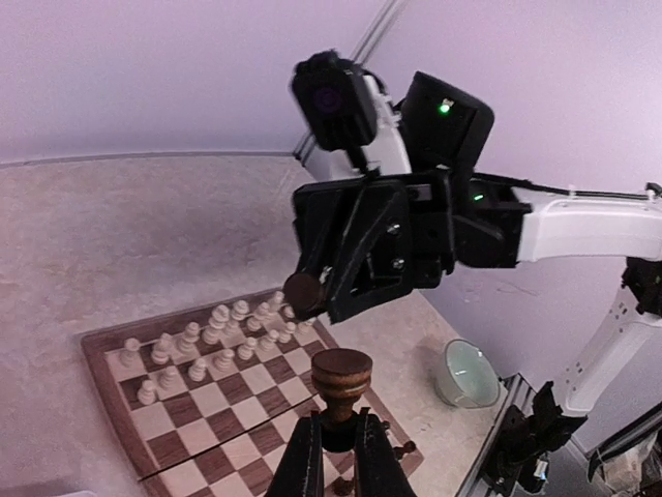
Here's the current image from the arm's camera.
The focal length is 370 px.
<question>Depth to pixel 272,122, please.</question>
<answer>Looks like 0.770 m.</answer>
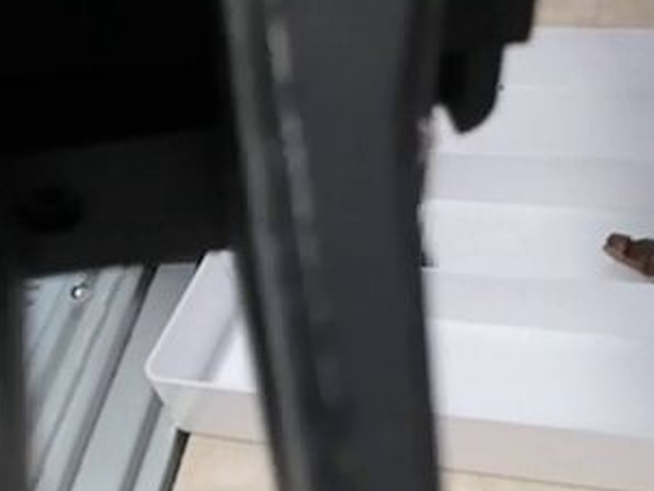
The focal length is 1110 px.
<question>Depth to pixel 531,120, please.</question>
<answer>Looks like 0.583 m.</answer>
